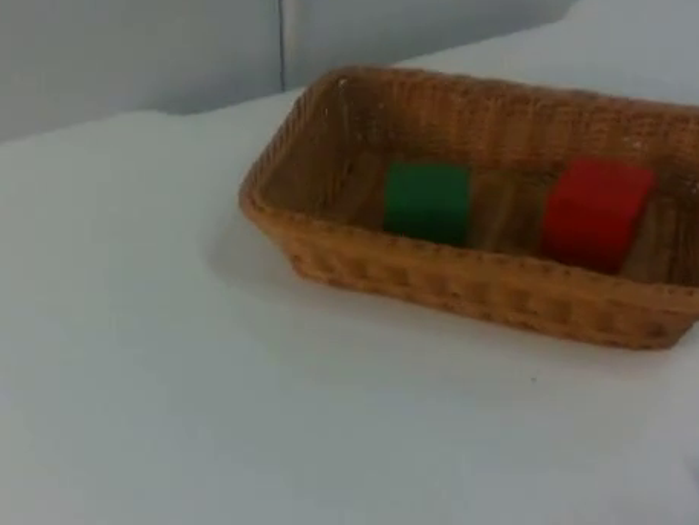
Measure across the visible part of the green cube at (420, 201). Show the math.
Physical size ≈ 5.0 cm
Opposite edges: (384, 198), (469, 206)
Size in the image = √((469 − 384)² + (206 − 198)²) = 85 px
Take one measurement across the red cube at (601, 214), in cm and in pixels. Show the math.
Physical size ≈ 5.2 cm
Opposite edges: (549, 195), (635, 227)
Size in the image = √((635 − 549)² + (227 − 195)²) = 92 px
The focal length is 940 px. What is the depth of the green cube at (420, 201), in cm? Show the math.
Distance from the camera = focal length × physical size / size in the image = 940 × 5.0 / 85 = 55.3 cm
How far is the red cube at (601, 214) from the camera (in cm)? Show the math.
Distance from the camera = focal length × physical size / size in the image = 940 × 5.2 / 92 = 53.1 cm
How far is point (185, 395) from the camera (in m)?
0.551
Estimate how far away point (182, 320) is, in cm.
59.5
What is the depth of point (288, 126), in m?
0.627
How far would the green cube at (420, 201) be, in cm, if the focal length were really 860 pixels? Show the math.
Distance from the camera = focal length × physical size / size in the image = 860 × 5.0 / 85 = 50.6 cm
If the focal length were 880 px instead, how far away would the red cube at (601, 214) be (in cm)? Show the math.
Distance from the camera = focal length × physical size / size in the image = 880 × 5.2 / 92 = 49.7 cm
